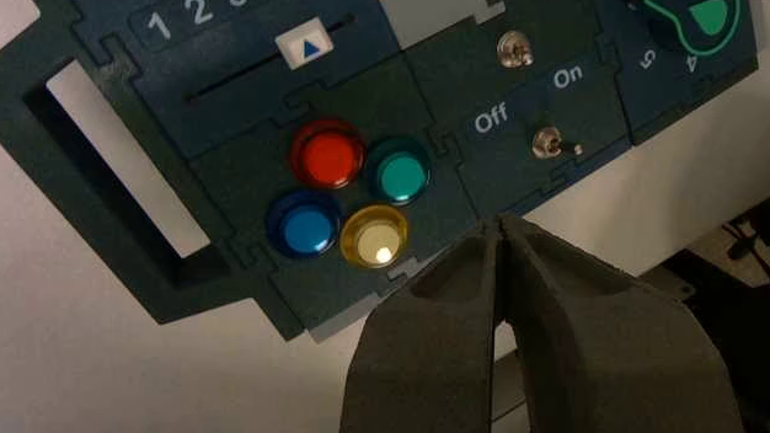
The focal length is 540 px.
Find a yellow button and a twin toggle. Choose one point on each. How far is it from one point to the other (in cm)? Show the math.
Yellow button: at (377, 236), depth ≈ 24.9 cm
Twin toggle: at (512, 49), depth ≈ 25.2 cm
Gap across the image ≈ 10.8 cm
Depth gap = 25.2 - 24.9 = 0.3 cm
Distance = √(gap across the image² + depth gap²) = √(10.8² + 0.3²) = 10.8 cm
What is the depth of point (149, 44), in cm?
19.7
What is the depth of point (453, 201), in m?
0.27
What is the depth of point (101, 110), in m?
0.24
